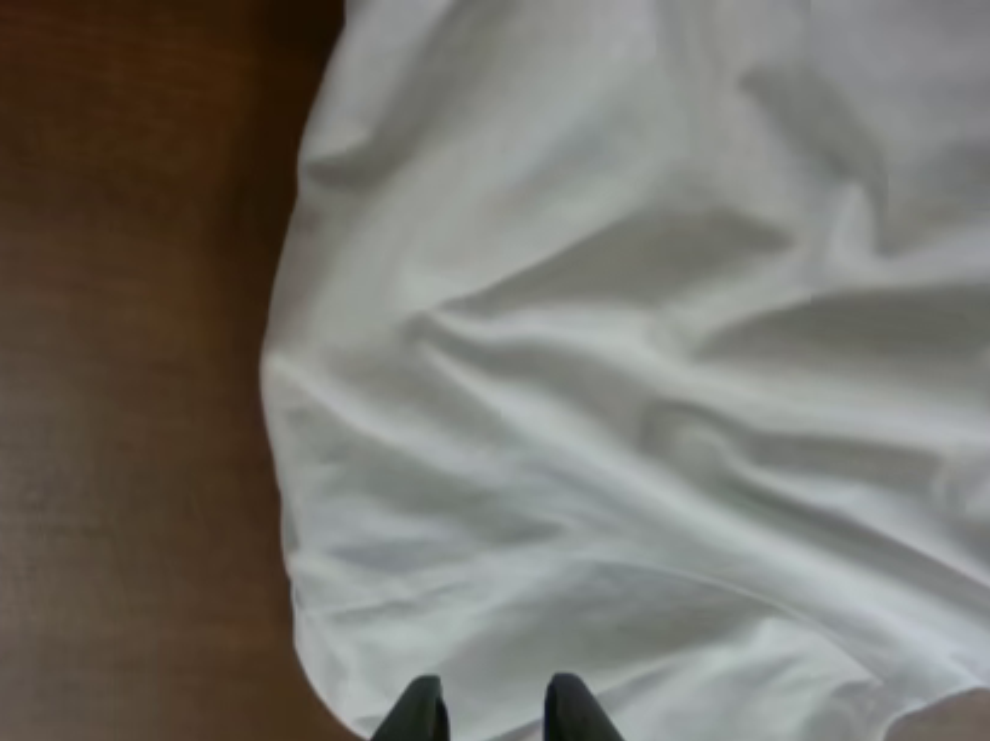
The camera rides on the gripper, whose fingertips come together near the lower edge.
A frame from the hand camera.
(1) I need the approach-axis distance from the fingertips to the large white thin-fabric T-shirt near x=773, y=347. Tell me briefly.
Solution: 12.8 cm from the fingertips.
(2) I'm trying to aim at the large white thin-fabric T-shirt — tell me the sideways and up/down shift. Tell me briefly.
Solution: Just 7.2 cm right and 0.2 cm up.
